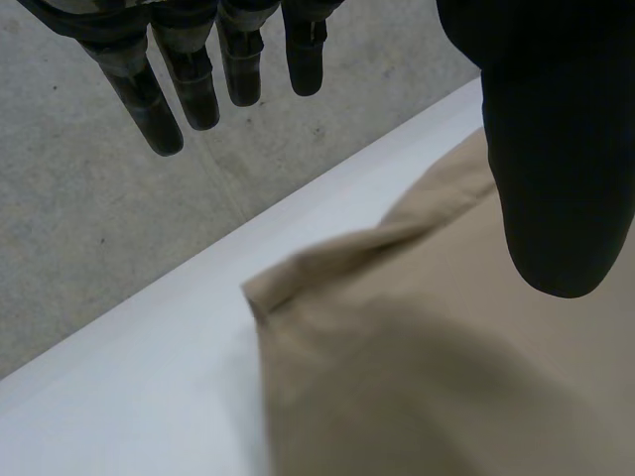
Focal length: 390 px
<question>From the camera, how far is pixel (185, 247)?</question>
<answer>66.6 centimeters</answer>
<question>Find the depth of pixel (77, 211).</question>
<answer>58.8 centimeters</answer>
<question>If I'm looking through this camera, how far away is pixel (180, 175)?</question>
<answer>64.6 centimeters</answer>
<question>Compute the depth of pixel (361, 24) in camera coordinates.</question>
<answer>75.3 centimeters</answer>
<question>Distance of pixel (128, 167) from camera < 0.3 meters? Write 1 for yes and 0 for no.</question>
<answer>0</answer>
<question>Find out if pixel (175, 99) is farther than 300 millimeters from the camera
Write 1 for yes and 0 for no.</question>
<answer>1</answer>
